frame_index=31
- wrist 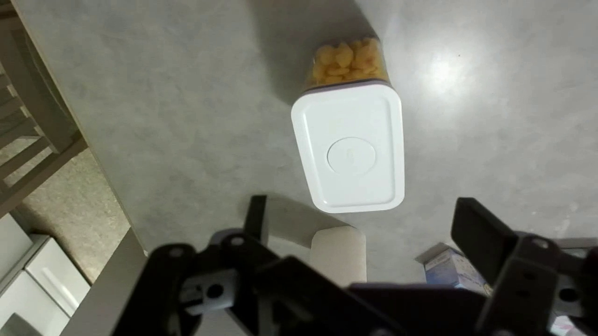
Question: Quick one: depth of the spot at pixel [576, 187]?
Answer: 55.1 centimeters or so.

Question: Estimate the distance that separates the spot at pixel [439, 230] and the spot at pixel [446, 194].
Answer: The distance is about 9.5 centimeters.

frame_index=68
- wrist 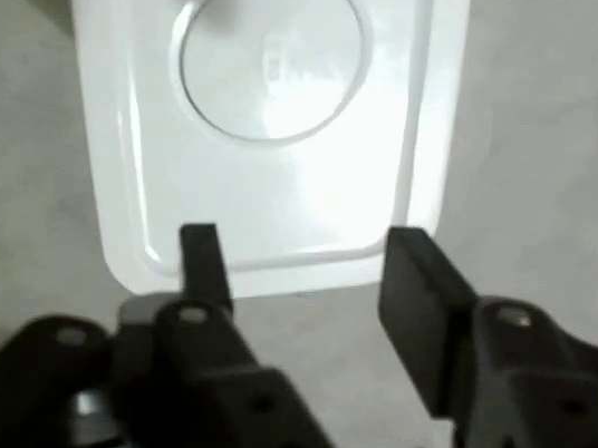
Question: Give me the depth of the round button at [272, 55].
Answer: Depth: 22.7 centimeters.

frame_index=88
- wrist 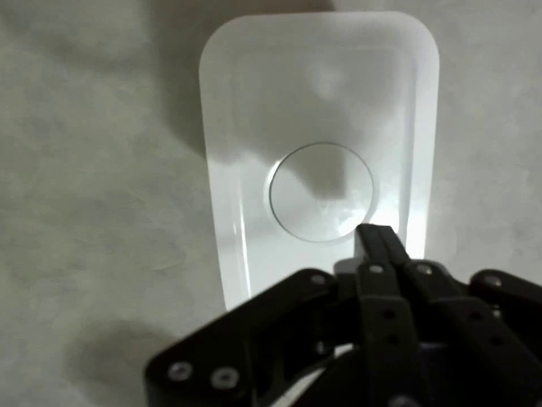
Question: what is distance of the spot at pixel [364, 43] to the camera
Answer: Close to 17.7 centimeters.

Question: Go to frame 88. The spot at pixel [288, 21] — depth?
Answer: Roughly 17.5 centimeters from the viewpoint.

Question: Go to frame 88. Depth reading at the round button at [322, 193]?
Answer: Looks like 20.0 centimeters.

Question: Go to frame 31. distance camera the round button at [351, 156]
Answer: Depth: 36.4 centimeters.

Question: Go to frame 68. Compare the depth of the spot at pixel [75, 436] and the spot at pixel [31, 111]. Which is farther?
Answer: My answer is the spot at pixel [31, 111].

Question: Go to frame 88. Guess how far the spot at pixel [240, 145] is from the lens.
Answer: Close to 19.2 centimeters.

